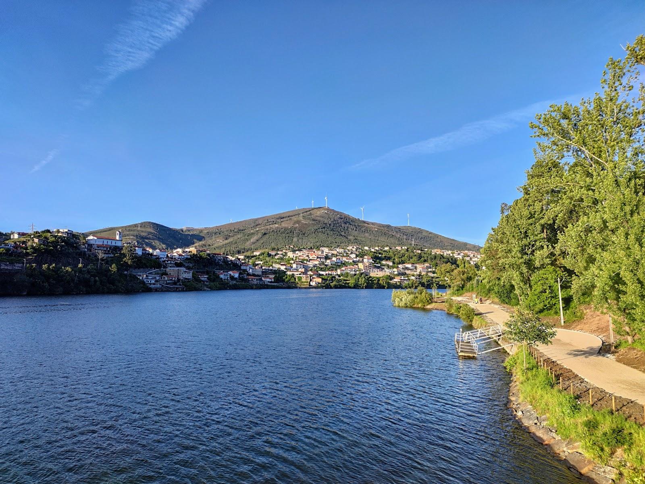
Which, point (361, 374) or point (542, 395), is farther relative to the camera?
point (361, 374)

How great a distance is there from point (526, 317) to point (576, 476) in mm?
12485

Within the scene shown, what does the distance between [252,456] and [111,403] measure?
10381 mm

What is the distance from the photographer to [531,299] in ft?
131

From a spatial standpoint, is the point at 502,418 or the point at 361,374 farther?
the point at 361,374

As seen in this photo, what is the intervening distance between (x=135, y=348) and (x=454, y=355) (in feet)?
94.8

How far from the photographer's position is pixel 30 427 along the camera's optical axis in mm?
17125

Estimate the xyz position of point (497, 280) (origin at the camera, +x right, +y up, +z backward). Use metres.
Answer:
(24.79, -5.39, -52.44)

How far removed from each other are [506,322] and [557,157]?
14.9 metres

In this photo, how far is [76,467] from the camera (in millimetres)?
13820

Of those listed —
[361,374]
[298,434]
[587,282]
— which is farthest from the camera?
[361,374]

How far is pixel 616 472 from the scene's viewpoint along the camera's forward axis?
11.8 metres

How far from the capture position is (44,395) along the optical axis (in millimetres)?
21406

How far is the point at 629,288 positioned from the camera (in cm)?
1714

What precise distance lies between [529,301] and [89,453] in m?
40.8

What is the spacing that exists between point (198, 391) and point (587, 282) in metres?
24.0

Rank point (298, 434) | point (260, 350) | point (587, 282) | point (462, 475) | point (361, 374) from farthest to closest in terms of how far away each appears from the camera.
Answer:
point (260, 350)
point (361, 374)
point (587, 282)
point (298, 434)
point (462, 475)

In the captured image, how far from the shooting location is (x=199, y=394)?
2186 cm

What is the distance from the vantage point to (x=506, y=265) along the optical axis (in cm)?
4291

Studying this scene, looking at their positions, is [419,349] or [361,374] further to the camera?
[419,349]

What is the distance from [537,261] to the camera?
36094mm

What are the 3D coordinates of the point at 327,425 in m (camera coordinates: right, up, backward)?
(0.22, -8.80, -17.80)

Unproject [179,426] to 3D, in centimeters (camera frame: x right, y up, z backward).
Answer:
(-678, -870, -1752)
